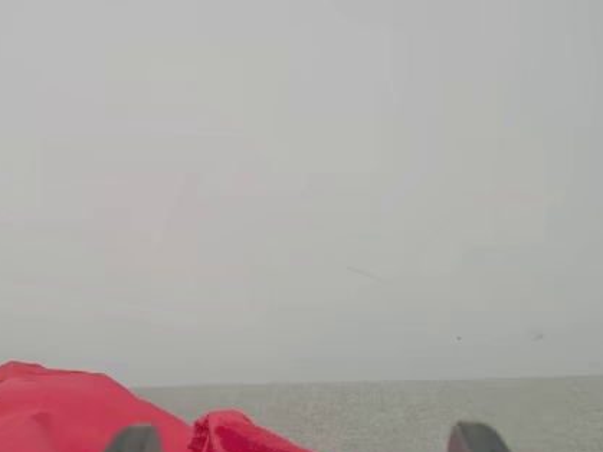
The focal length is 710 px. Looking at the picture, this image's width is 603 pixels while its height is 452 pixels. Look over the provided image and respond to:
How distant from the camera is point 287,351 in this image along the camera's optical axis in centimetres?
58.9

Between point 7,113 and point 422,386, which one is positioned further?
point 7,113

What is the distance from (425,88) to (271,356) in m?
0.244

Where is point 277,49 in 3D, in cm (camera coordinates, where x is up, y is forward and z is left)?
(12.3, 52.3, 1.8)

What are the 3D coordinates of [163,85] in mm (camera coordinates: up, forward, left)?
(100, 533, 101)

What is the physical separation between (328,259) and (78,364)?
0.773 ft

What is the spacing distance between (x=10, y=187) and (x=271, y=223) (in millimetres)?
205

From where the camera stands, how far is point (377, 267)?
565 mm

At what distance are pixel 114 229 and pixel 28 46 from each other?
145mm

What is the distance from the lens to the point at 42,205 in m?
0.562

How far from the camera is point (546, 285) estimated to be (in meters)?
0.565

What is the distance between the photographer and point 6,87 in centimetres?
53.7

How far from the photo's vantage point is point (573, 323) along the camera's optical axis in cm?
57.3

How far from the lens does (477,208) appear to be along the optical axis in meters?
0.550

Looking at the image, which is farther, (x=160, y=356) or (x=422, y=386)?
(x=160, y=356)

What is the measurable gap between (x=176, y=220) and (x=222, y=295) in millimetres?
71

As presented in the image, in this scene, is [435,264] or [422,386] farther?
[435,264]

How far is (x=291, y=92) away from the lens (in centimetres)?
53.1

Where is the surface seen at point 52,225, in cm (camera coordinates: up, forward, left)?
(0.0, 56.5, 19.8)

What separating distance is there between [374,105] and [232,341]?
22.1 cm

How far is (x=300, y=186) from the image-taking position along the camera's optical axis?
551 millimetres
